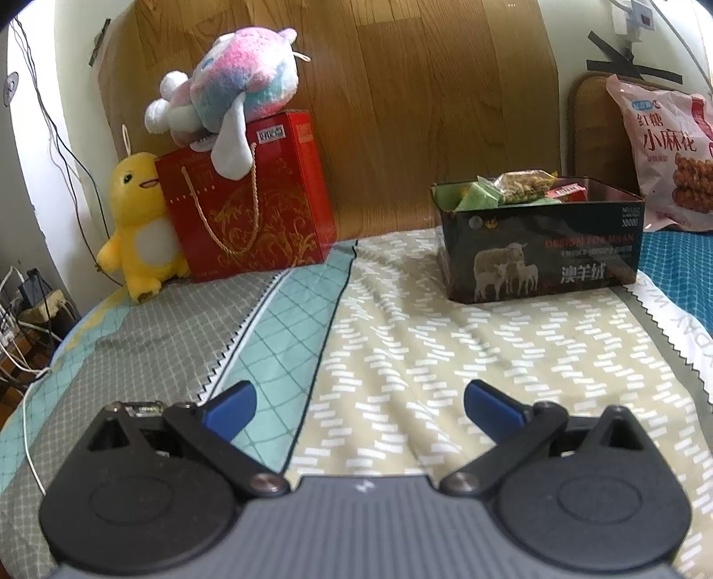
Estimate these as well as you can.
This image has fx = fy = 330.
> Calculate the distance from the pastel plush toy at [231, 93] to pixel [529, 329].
That's roughly 0.353 meters.
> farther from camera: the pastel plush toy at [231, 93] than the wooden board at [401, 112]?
No.
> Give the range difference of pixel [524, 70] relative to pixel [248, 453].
Looks like 0.142 meters.
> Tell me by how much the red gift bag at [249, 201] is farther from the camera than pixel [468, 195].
by 0.103 meters
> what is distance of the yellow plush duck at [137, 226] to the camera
The yellow plush duck at [137, 226] sits about 0.373 meters away.
